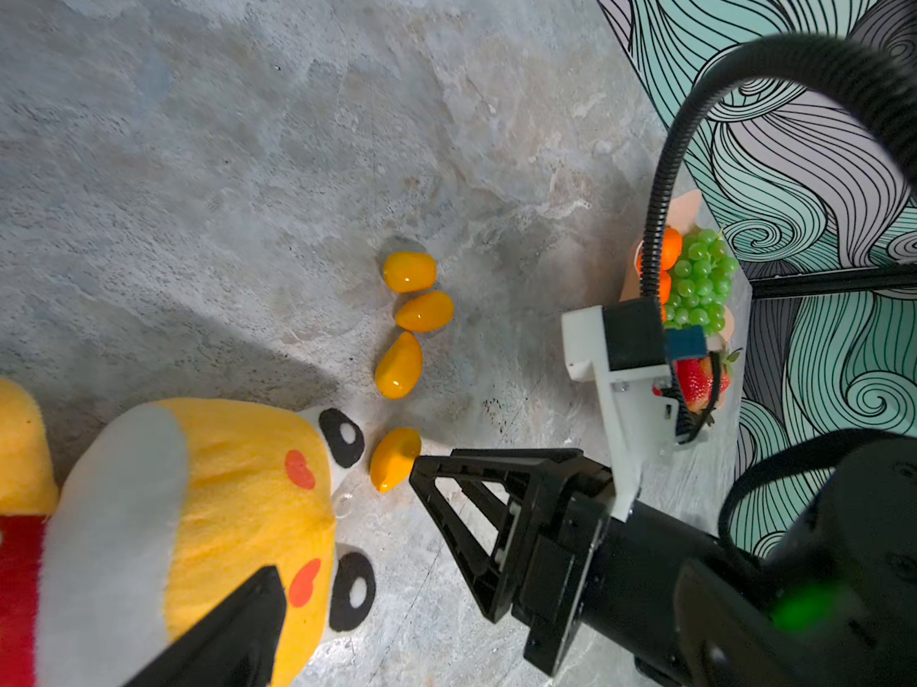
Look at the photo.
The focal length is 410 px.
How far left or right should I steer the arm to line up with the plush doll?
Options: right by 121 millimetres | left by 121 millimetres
left by 121 millimetres
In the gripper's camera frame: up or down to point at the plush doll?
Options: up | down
down
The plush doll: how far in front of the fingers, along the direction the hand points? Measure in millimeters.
16 millimetres.
